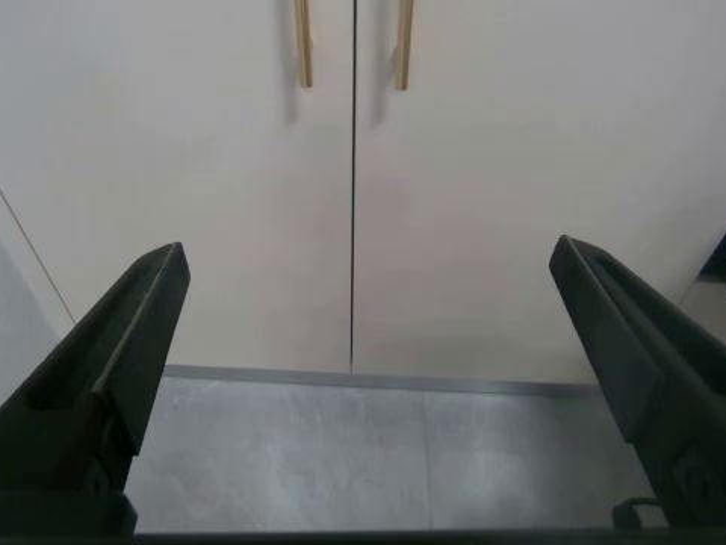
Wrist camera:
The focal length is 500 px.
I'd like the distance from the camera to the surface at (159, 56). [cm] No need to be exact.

40

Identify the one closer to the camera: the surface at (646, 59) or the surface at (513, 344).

surface at (646, 59)

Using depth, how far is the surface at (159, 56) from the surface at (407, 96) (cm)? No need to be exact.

21

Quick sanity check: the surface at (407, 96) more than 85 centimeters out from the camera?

no

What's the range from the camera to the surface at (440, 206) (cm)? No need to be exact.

51

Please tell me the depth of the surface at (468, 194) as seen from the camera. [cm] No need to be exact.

49

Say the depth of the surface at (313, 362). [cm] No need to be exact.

71

